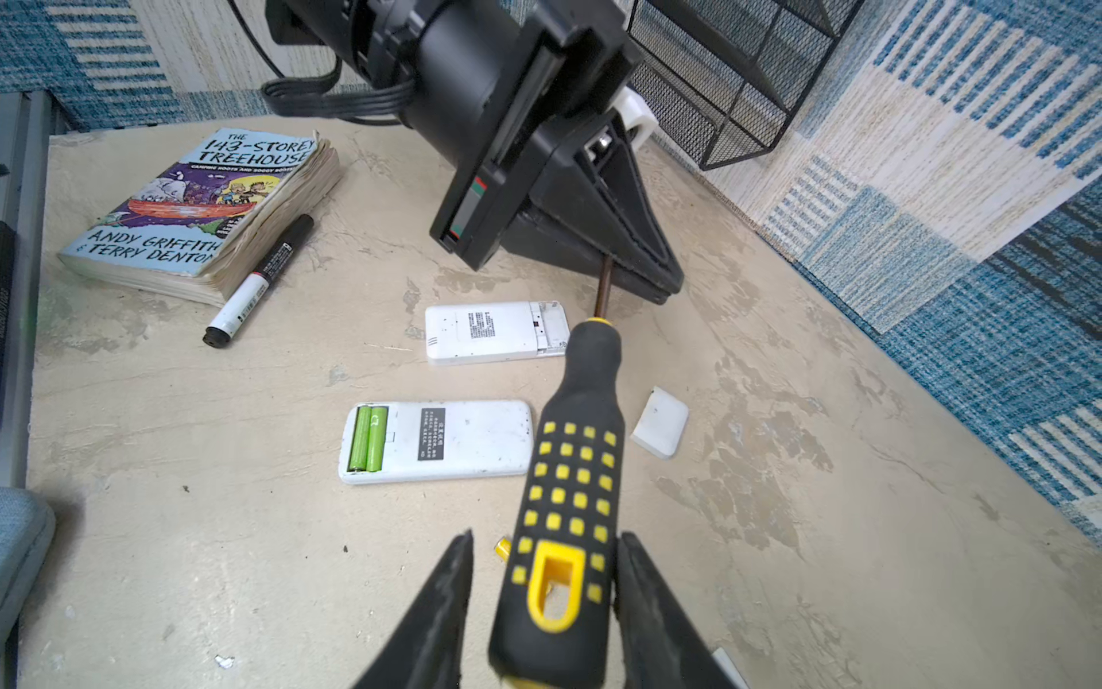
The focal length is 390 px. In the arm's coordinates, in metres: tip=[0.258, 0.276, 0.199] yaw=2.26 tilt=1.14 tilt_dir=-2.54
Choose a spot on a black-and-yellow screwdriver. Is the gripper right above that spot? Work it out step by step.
Black-and-yellow screwdriver: at (572, 477)
Spot straight below the gripper: (540, 561)
Error right in the picture ≈ 0.004 m
Error up in the picture ≈ 0.012 m
Picture right, in the arm's axes = (cos(yaw), sin(yaw)) = (cos(2.26), sin(2.26)) = (-0.636, 0.772)
Picture up, in the arm's axes = (-sin(yaw), cos(yaw)) = (-0.772, -0.636)
Move = error right × picture right + error up × picture up = 0.004 × (-0.636, 0.772) + 0.012 × (-0.772, -0.636) = (-0.012, -0.005) m
Target = tip + move = (0.258, 0.276) + (-0.012, -0.005) = (0.246, 0.271) m
Length of the move = √((-0.012)² + (-0.005)²) = 0.013 m
Lined up (within 0.02 m)? 0.013 < 0.02, so yes
